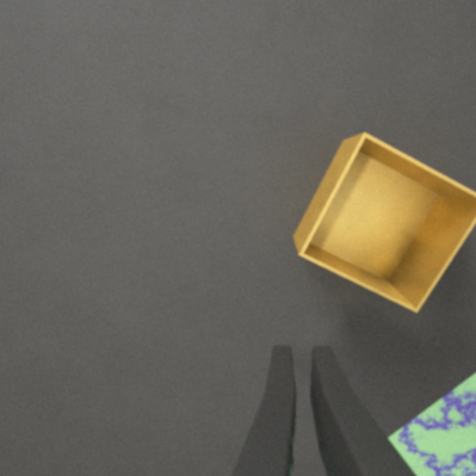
So is the bin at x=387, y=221 left of the fingers, or right of them?
Answer:
right
Sideways move to line up with the surface at x=67, y=371, please.
Answer:
20 cm left
Q: fingertip offset to the surface at x=0, y=167 in gripper frame?
Answer:
23 cm left, 6 cm up and 20 cm forward
